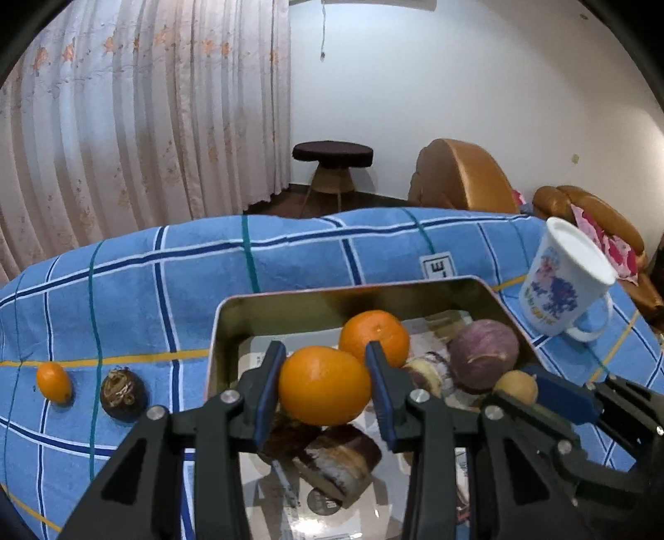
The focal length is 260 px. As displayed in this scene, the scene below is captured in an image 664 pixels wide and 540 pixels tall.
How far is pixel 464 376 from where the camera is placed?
0.14 m

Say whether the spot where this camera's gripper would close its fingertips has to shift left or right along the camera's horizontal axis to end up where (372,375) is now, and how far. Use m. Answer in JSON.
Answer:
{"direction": "right", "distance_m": 0.020}

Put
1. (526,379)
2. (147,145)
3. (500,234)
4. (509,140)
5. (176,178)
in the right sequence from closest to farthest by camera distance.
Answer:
1. (526,379)
2. (500,234)
3. (147,145)
4. (176,178)
5. (509,140)

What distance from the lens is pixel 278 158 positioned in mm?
1967

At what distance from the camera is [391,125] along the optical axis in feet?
6.02

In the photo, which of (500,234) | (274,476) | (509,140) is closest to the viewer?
(274,476)

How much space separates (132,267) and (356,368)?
0.618 feet

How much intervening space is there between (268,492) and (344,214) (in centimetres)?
21.8

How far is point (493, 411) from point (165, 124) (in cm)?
129.3

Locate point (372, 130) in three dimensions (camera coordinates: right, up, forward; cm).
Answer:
(41.7, 134.5, 191.0)

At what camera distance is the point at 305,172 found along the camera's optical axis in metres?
2.25

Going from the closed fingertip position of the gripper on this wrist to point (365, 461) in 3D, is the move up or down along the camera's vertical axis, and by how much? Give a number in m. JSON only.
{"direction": "down", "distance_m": 0.046}

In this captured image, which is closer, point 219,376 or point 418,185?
point 219,376

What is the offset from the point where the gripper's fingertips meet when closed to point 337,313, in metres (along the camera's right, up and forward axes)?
(0.009, 0.014, 0.049)

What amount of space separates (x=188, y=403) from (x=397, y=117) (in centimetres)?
234.4

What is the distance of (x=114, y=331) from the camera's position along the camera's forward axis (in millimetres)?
153

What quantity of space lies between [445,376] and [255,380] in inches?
4.17

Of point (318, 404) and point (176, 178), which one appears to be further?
point (176, 178)

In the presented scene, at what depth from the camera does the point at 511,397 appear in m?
0.08

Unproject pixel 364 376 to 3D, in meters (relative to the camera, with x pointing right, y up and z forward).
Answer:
(0.016, -0.038, 0.098)

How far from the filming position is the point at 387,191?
7.368 ft

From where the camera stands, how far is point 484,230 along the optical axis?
23.0 centimetres

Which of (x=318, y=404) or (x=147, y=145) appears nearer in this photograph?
(x=318, y=404)

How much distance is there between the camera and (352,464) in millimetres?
91

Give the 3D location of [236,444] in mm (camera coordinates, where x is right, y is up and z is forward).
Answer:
(-27, -50, 64)

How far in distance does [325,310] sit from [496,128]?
2.49m

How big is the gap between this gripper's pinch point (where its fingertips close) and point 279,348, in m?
0.03
